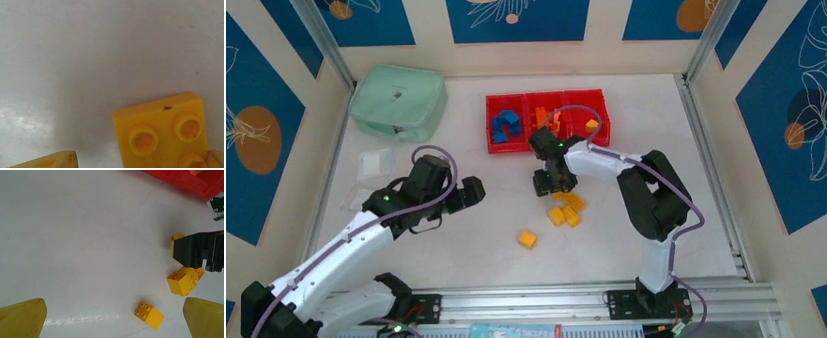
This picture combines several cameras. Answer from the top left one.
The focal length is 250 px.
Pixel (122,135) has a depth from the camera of 8.9 cm.
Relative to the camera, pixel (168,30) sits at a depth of 8.6 cm.
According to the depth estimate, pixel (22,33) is 9.4 cm from the camera.
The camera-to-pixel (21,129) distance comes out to 10.6 cm.
